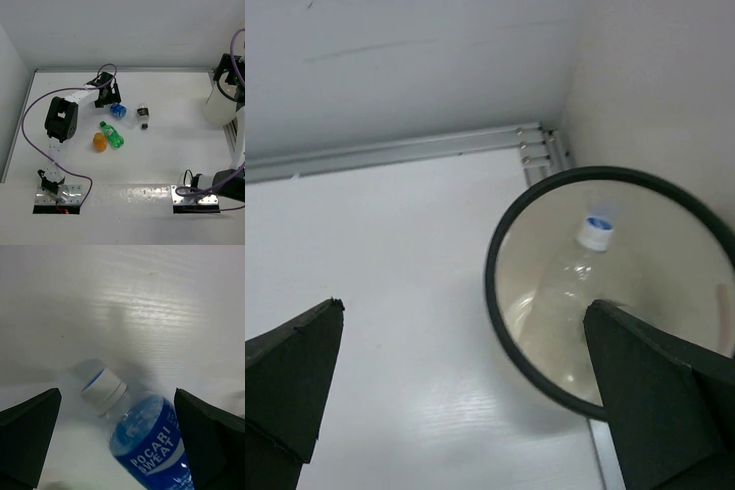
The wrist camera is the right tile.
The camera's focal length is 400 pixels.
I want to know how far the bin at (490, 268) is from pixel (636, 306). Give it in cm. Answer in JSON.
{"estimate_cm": 17.0}
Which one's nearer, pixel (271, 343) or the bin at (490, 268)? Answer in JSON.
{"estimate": "pixel (271, 343)"}
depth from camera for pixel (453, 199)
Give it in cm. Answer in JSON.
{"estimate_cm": 59.9}
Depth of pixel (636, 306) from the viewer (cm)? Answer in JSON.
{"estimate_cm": 38.2}
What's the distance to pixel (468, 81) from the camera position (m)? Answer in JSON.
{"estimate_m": 0.590}
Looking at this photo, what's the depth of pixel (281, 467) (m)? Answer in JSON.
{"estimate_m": 0.096}
